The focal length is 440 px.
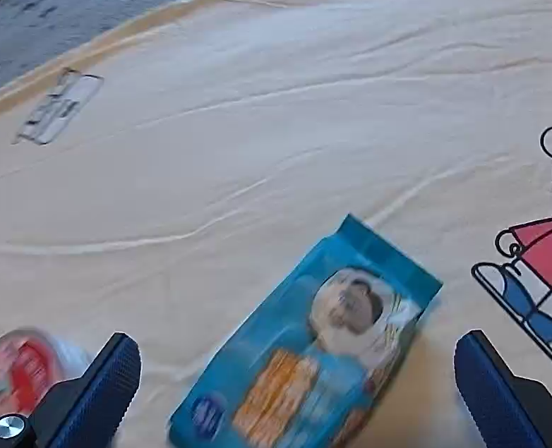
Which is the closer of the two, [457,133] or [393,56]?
[457,133]

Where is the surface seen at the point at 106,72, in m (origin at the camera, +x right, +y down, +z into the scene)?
(-0.129, -0.115, 0.299)

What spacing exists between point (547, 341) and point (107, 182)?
0.22 m

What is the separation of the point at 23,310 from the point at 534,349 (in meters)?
0.23

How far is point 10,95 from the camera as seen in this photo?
1.096 ft

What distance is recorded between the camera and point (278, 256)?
0.563ft

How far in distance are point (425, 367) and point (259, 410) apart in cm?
5.6

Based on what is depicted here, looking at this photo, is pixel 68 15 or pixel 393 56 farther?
pixel 68 15

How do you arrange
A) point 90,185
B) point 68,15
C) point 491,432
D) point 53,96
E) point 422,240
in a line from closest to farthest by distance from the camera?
point 491,432 → point 422,240 → point 90,185 → point 53,96 → point 68,15

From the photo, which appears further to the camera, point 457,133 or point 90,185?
point 90,185

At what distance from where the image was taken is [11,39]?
460 mm

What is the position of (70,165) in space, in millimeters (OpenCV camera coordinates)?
(-128, -36, 248)

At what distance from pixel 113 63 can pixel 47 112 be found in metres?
0.06

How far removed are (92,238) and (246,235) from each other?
84 mm

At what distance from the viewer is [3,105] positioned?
1.095 ft

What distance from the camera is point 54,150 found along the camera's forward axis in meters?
0.26

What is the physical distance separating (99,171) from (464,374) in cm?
21.2

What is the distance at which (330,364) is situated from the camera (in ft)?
0.39

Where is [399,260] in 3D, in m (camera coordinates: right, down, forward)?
(0.040, 0.012, 0.135)

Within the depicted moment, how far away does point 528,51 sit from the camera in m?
0.20

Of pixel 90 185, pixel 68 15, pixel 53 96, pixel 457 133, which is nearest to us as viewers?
pixel 457 133

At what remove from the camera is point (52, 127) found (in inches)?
11.09

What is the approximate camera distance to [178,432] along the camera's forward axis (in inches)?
4.72
